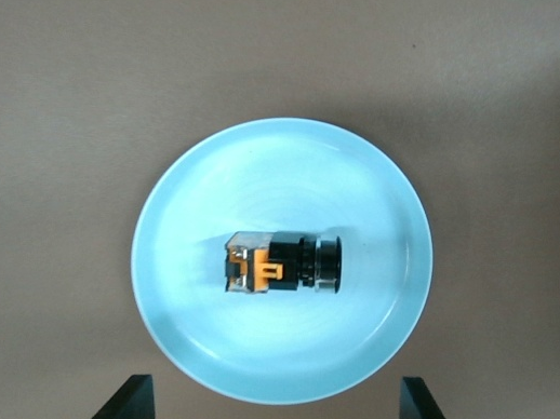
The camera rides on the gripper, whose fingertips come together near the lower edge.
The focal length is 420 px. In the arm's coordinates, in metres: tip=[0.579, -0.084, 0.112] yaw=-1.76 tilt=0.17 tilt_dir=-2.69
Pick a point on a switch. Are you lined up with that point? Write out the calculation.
Switch: pixel (281, 264)
Where the gripper would land: (269, 297)
Gap right in the picture ~ 0.008 m
Gap up in the picture ~ 0.033 m
Picture right, in the arm's axes = (cos(yaw), sin(yaw)) = (cos(-1.76), sin(-1.76)) = (-0.188, -0.982)
Picture up, in the arm's axes = (-sin(yaw), cos(yaw)) = (0.982, -0.188)
Move = gap right * picture right + gap up * picture up = 0.008 * (-0.188, -0.982) + 0.033 * (0.982, -0.188) = (0.031, -0.014) m
New position = tip + move = (0.579, -0.084) + (0.031, -0.014) = (0.610, -0.098) m
Distance to move = sqrt(0.031**2 + (-0.014)**2) = 0.034 m
Lined up (within 0.02 m)? 0.034 >= 0.02, so no
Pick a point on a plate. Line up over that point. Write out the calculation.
Plate: pixel (386, 334)
Where the gripper would land: (269, 297)
Gap right in the picture ~ 0.079 m
Gap up in the picture ~ -0.029 m
Picture right, in the arm's axes = (cos(yaw), sin(yaw)) = (cos(-1.76), sin(-1.76)) = (-0.188, -0.982)
Picture up, in the arm's axes = (-sin(yaw), cos(yaw)) = (0.982, -0.188)
Move = gap right * picture right + gap up * picture up = 0.079 * (-0.188, -0.982) + (-0.029) * (0.982, -0.188) = (-0.043, -0.072) m
New position = tip + move = (0.579, -0.084) + (-0.043, -0.072) = (0.536, -0.156) m
Distance to move = sqrt((-0.043)**2 + (-0.072)**2) = 0.084 m
Lined up already (within 0.02 m)? 0.084 >= 0.02, so no
